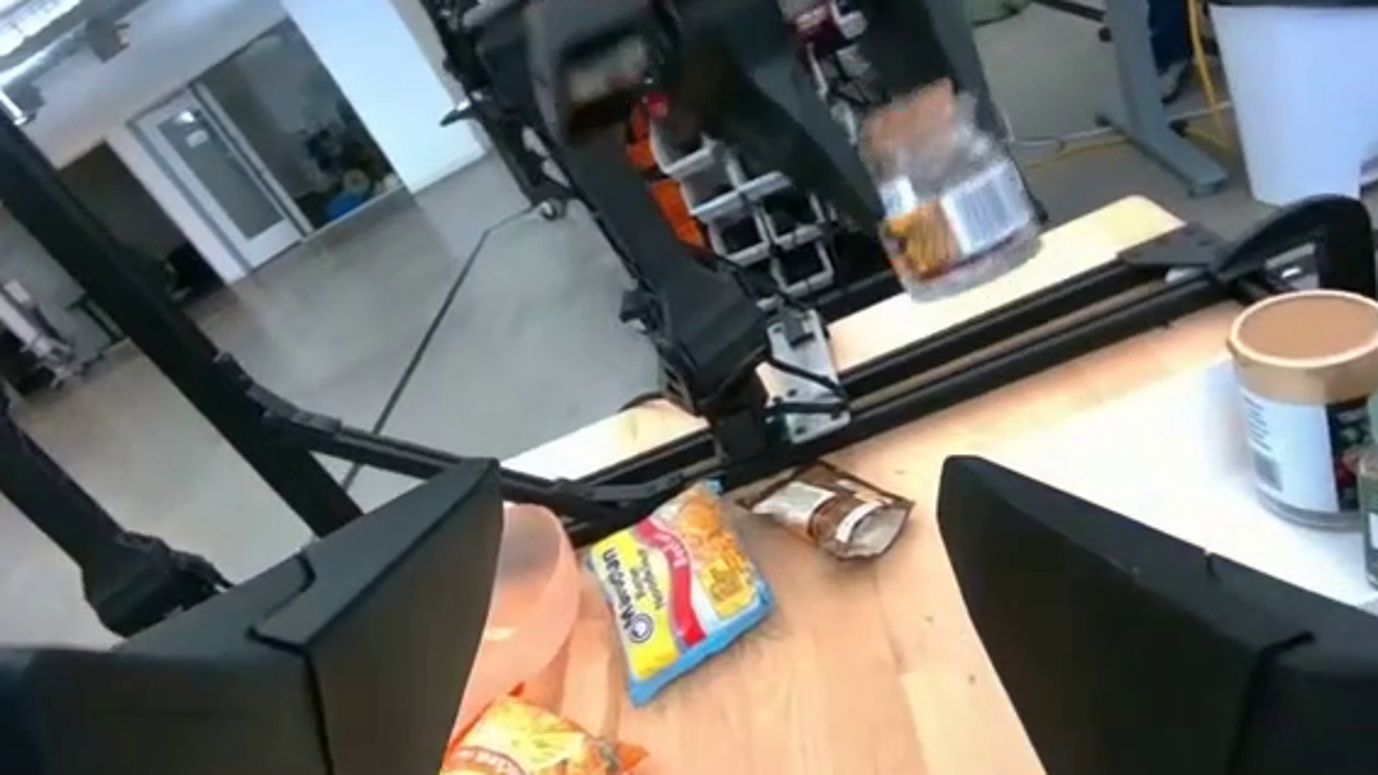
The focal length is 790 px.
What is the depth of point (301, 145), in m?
5.281
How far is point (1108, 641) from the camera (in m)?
0.073
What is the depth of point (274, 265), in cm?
572.4
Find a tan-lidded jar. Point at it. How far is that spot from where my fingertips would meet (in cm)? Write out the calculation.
Where the fingertips would meet: pixel (718, 487), depth ≈ 10.9 cm
Tan-lidded jar: pixel (1313, 348), depth ≈ 35.7 cm
Forward = object depth − fingertip depth = 35.7 − 10.9 = 24.8 cm
Right of the fingertips ≈ 29.6 cm
Down from the fingertips ≈ -2.0 cm
Straight-line distance = √(forward² + right² + down²) = √(24.8² + 29.6² + (-2.0)²) = 38.7 cm
